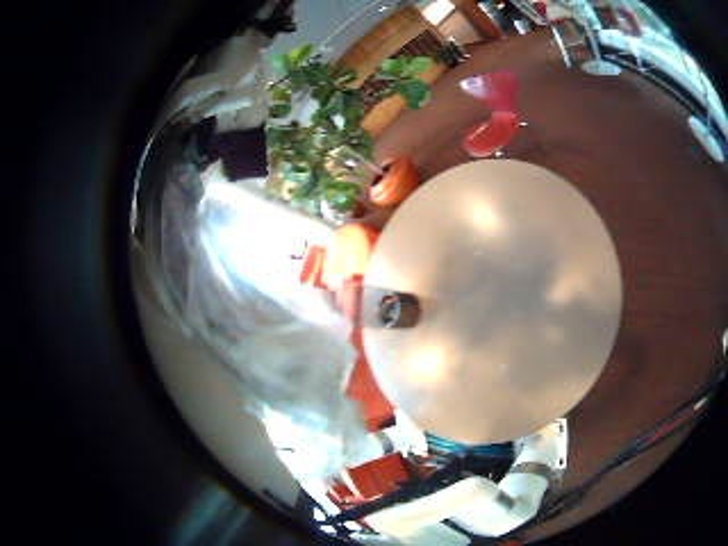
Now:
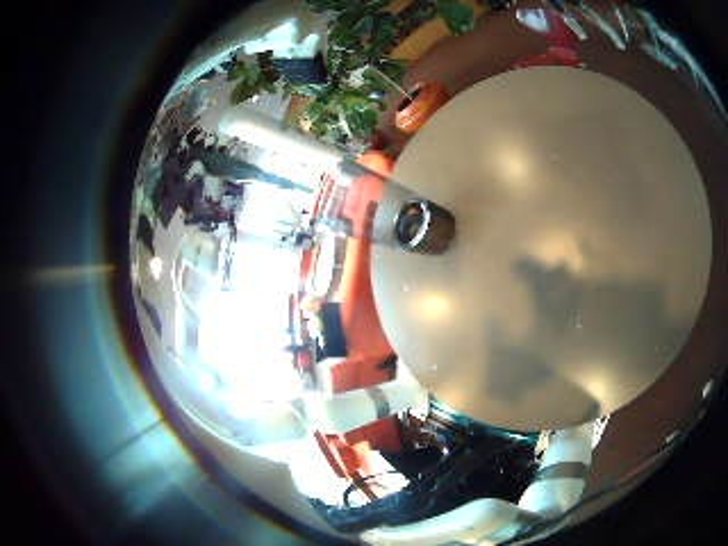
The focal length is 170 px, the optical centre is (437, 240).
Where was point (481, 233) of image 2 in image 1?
[437, 310]
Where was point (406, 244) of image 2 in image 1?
[386, 324]
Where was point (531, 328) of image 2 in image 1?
[475, 371]
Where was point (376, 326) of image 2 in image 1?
[373, 388]
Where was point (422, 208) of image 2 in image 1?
[394, 299]
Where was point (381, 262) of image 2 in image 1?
[371, 338]
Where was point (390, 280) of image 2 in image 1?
[379, 351]
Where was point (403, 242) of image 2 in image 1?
[384, 323]
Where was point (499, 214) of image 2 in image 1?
[447, 297]
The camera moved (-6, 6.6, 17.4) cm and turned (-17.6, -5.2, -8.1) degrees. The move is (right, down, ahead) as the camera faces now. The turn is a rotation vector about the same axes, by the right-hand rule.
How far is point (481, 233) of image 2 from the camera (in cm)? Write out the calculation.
Same point in image 1: (437, 310)
Lens distortion: small
Without the rotation = (437, 310) rotated by (17.6, 5.2, 8.1) degrees = (446, 255)
Disparity in x = 446 - 481 = -35 px
Pixels from centre = 446 - 437 = 9 px
Depth = (focal length * move right - pixels from centre * move ahead) / disparity = (170 * (-6) - 9 * 17.4) / (-35) = (-1020 - 156.6) / (-35) = -1176.6 / (-35) = 33.6 cm
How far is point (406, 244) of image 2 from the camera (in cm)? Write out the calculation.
Same point in image 1: (386, 324)
Lens distortion: too large to triangulate
Estimated depth ~ 31.1 cm
